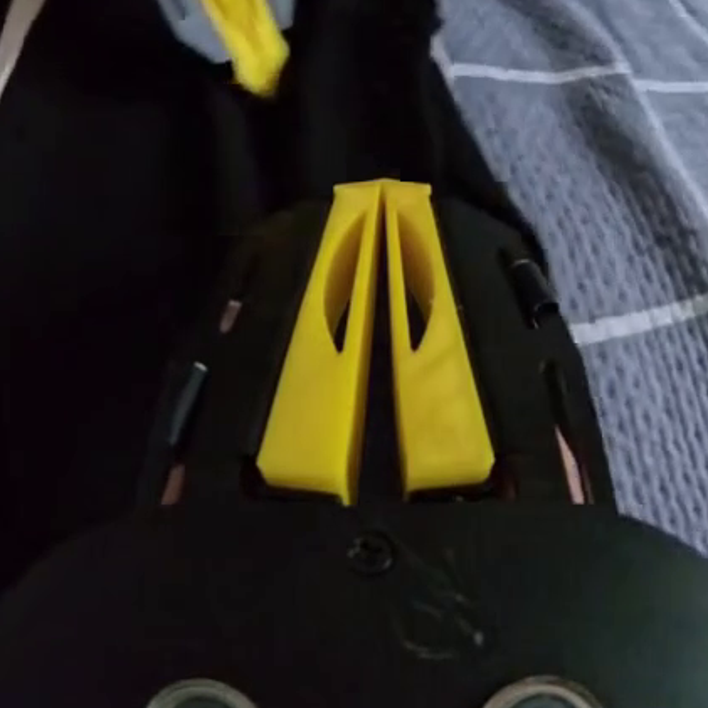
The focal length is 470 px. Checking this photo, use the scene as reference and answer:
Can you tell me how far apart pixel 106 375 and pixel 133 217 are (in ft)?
0.274

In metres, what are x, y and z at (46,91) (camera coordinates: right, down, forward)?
(-0.200, -0.145, 0.230)

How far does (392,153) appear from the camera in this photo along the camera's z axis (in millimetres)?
245

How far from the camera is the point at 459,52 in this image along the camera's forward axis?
0.954 feet

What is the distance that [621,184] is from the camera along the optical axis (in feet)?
0.887

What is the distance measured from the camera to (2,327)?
0.210m

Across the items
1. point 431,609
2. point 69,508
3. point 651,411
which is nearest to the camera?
point 431,609

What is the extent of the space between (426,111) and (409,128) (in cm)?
1.5

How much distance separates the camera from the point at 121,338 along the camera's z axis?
21.9cm

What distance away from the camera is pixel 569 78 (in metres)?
0.294

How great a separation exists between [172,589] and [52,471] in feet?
0.625

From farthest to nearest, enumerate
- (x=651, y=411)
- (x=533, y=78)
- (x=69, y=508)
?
(x=533, y=78), (x=651, y=411), (x=69, y=508)

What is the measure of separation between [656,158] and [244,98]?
0.926 feet

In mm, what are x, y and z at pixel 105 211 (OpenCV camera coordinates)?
(-137, -68, 230)

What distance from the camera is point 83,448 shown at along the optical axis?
206 mm

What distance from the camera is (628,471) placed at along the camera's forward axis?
23.1 centimetres

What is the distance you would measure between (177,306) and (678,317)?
286 millimetres

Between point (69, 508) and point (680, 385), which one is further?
point (680, 385)

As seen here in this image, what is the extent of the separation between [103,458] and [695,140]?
45.3cm

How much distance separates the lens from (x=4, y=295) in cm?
21.3

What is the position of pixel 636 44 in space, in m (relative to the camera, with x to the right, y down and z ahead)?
(0.261, -0.266, 0.313)

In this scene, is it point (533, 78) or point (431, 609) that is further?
point (533, 78)
